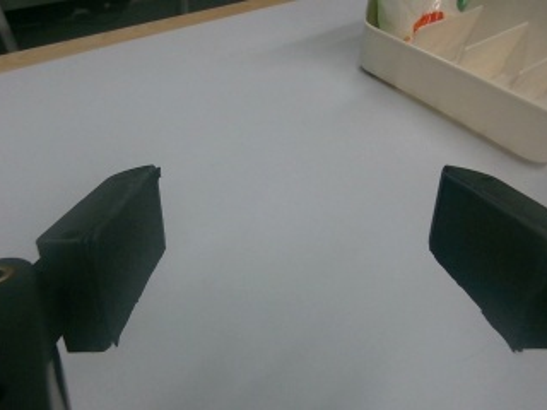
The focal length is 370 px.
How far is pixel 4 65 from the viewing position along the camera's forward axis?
361 millimetres

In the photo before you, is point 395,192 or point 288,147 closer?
point 395,192

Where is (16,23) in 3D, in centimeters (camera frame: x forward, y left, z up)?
(171.2, 120.3, 85.2)

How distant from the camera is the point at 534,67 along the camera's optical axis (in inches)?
12.11

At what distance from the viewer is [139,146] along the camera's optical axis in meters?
0.28

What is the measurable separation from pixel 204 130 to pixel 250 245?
0.402ft

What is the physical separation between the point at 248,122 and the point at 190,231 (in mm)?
128

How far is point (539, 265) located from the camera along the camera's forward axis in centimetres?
7.2

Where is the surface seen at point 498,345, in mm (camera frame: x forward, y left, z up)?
(201, -123, -77)

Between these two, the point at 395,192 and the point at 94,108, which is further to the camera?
the point at 94,108

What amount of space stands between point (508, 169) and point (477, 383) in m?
0.20

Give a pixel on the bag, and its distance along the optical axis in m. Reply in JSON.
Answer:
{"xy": [416, 17], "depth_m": 0.363}

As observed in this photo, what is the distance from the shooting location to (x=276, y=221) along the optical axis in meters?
0.25

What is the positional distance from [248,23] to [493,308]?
0.47 meters

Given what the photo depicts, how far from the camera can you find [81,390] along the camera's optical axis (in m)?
0.17

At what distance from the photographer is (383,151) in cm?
31.0

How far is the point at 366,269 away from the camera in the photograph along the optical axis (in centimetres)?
22.7

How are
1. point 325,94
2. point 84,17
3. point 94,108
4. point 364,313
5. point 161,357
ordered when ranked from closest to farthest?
1. point 161,357
2. point 364,313
3. point 94,108
4. point 325,94
5. point 84,17

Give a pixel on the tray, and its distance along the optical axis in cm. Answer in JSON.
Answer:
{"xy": [460, 84], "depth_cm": 31.6}
